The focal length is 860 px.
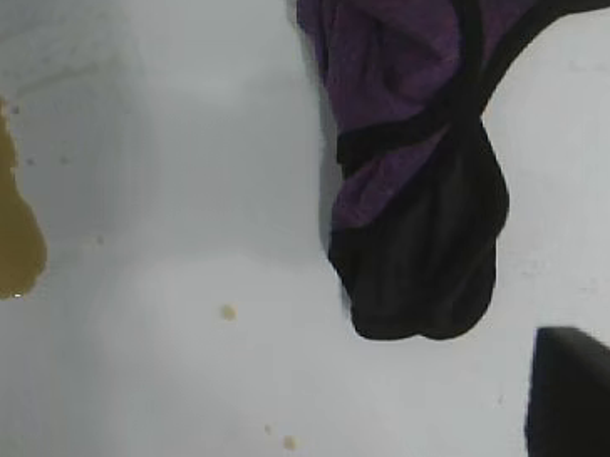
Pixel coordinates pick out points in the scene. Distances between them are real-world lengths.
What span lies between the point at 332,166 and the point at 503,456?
109 mm

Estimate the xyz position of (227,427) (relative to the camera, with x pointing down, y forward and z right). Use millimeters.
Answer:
(70, 306, -28)

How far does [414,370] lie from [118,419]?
0.11 m

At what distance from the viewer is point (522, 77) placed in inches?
10.81

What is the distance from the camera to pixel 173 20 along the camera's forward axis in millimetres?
294

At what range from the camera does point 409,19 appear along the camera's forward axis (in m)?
0.24

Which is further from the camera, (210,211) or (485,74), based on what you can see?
(210,211)

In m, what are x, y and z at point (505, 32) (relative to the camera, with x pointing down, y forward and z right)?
(-0.059, 0.261, 0.060)

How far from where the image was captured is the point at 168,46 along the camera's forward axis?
0.968 feet

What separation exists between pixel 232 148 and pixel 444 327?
0.303 ft

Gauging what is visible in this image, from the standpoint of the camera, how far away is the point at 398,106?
24.7cm

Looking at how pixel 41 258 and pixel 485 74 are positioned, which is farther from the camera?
pixel 41 258

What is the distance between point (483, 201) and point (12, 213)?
170 millimetres

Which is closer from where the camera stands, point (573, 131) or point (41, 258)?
point (573, 131)

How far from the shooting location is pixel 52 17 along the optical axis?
0.30 m

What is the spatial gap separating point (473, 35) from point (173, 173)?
0.11 m

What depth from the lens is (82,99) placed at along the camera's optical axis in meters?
0.30

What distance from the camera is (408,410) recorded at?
0.965 ft

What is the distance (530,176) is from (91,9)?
6.33 inches

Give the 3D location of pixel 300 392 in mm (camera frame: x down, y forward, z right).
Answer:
(56, 300, -2)

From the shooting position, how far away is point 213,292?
30.2cm
